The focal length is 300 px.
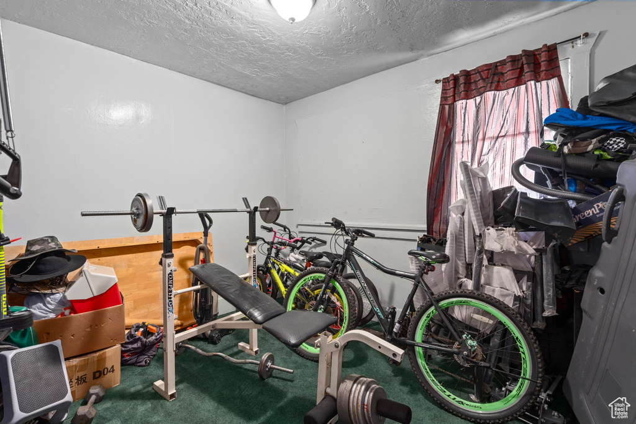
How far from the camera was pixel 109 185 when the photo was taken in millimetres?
2668

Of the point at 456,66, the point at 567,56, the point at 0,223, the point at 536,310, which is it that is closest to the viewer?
the point at 0,223

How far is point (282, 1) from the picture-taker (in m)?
1.90

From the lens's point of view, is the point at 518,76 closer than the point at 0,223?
No

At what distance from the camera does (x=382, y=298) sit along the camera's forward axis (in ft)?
10.3

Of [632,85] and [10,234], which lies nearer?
[632,85]

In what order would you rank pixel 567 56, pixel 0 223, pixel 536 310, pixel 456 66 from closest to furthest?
pixel 0 223 → pixel 536 310 → pixel 567 56 → pixel 456 66

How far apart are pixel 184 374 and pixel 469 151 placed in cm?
282

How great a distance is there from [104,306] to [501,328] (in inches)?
99.5

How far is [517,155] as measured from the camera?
228 centimetres

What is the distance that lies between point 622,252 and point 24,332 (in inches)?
118

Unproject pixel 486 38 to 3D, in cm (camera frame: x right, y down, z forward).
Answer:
(141, -145, 246)

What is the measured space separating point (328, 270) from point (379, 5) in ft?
6.41

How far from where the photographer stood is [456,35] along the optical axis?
2428 mm

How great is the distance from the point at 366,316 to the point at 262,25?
8.47ft

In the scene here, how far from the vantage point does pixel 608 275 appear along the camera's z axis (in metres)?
1.31

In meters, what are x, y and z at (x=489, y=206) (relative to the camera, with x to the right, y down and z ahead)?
(1.13, -0.04, 1.94)

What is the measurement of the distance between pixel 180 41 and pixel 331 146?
5.99 ft

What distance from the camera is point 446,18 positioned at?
2.20m

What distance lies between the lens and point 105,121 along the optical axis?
2631 millimetres

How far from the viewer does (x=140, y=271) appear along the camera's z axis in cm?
269

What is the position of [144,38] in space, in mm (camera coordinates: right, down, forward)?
(-1445, -1442, 2455)

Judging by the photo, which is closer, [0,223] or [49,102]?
[0,223]
